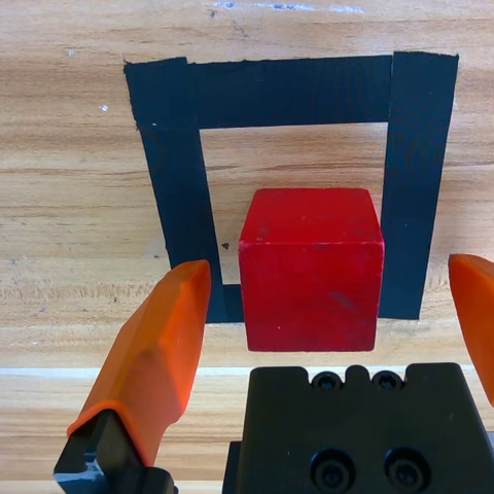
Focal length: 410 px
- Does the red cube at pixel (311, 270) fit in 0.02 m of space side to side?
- no
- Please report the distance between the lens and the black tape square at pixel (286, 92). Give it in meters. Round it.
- The depth is 0.13 m.
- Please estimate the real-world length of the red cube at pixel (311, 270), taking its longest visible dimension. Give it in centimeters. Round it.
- It measures roughly 5 cm.
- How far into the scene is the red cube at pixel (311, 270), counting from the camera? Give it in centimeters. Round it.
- About 11 cm.
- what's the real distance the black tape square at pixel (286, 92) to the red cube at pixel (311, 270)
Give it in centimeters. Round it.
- They're about 6 cm apart.
